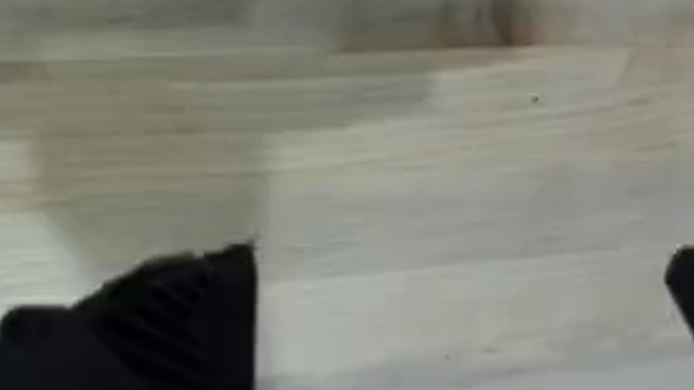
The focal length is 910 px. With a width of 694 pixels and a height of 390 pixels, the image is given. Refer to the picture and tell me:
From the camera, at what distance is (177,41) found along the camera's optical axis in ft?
0.936

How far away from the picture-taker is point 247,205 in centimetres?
32.5

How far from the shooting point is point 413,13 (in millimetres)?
311

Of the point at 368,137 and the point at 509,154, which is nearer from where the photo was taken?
the point at 368,137

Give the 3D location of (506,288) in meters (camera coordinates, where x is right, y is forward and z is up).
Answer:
(0.066, 0.392, -0.039)

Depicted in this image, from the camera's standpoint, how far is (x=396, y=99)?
326 millimetres

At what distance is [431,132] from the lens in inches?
13.31

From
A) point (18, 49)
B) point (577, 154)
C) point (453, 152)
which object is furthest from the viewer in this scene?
point (577, 154)

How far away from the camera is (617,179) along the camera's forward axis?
0.383 m

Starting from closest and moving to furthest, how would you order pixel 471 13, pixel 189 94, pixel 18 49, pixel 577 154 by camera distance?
1. pixel 18 49
2. pixel 189 94
3. pixel 471 13
4. pixel 577 154

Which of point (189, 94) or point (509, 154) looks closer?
point (189, 94)

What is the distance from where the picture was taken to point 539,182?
368 mm

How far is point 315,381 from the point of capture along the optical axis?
0.380m

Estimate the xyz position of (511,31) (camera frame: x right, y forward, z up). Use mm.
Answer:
(57, 329, 57)

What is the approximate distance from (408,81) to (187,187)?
86mm

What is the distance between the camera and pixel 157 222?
315 mm

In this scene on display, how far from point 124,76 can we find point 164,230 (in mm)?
60

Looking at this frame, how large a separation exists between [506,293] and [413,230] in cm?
6.1

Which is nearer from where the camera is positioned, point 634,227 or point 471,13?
point 471,13

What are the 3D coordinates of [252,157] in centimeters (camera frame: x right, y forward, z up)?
(-3.3, 31.6, 1.3)

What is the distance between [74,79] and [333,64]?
0.283 feet

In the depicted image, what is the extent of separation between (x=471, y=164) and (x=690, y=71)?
0.306 feet
